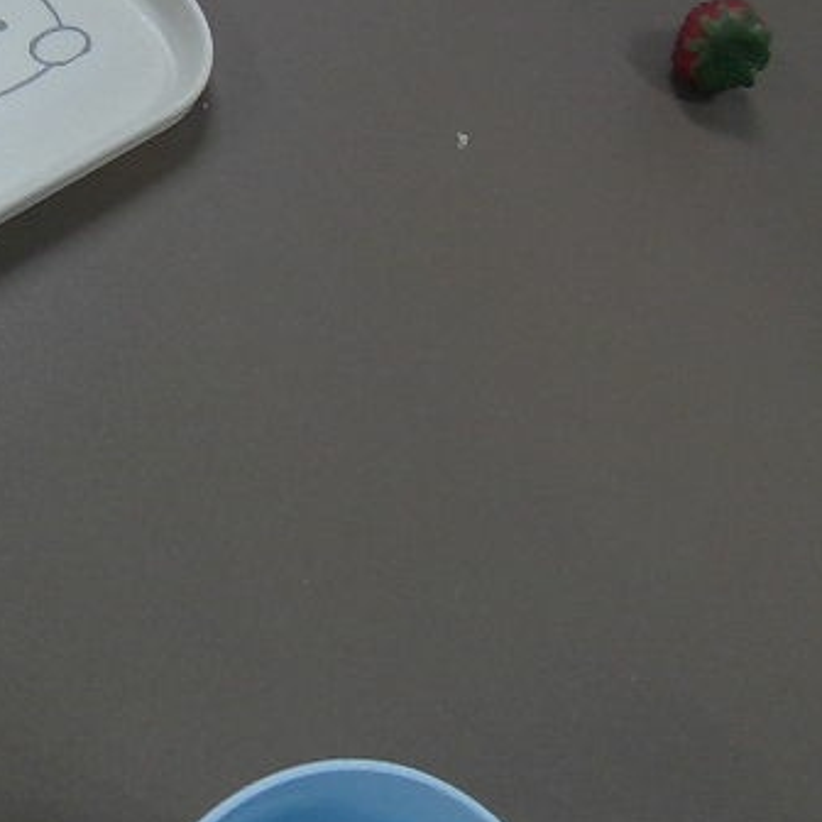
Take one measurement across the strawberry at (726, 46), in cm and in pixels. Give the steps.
True span ≈ 3.0 cm
Endpoints: (676, 46), (769, 46)
Span in the image = 769 - 676 = 93 px
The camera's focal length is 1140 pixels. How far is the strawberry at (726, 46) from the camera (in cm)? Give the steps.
Distance from the camera = focal length × true span / span in the image = 1140 × 3.0 / 93 = 36.8 cm
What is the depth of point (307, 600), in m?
0.281
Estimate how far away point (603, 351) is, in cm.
34.3
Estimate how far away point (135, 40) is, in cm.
33.5
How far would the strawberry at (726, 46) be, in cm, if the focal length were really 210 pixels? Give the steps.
Distance from the camera = focal length × true span / span in the image = 210 × 3.0 / 93 = 6.8 cm
